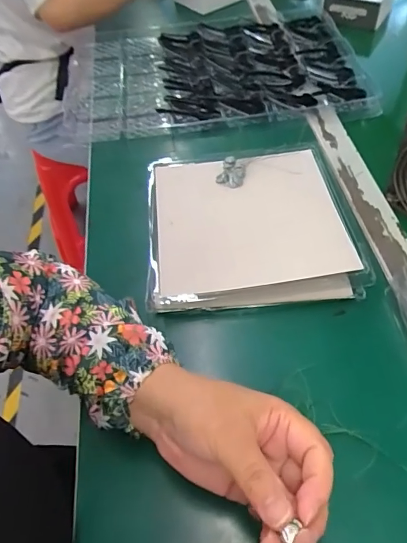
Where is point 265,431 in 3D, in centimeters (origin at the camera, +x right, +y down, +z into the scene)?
(3.6, 9.4, 25.2)

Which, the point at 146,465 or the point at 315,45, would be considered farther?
the point at 315,45

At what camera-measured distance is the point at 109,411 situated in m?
0.290

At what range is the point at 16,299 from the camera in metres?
0.321

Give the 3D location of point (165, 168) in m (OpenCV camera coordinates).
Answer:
(-0.046, -0.124, 0.518)

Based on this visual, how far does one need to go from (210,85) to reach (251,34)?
17.1cm

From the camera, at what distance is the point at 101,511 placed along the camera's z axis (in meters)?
0.317

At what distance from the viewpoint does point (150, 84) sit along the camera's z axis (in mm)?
682

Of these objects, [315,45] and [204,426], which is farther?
[315,45]

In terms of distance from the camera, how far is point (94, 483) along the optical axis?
32.6 centimetres

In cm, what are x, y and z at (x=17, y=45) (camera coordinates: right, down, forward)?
(-40.3, -48.9, 92.6)

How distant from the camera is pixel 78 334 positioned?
1.063ft

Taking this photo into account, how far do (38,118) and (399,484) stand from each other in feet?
3.343

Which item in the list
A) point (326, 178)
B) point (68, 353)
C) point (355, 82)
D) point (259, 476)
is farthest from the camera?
point (355, 82)

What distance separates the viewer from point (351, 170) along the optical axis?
52.3cm

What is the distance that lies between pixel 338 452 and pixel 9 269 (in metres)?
0.289

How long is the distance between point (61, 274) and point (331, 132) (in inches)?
16.36

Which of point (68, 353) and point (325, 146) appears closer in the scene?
point (68, 353)

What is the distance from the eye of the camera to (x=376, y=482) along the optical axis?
12.41 inches

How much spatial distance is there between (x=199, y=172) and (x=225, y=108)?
0.515ft

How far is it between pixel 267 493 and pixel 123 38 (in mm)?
805

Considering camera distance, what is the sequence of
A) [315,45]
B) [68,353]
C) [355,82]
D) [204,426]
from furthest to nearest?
[315,45], [355,82], [68,353], [204,426]

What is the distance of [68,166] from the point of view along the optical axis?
1209mm
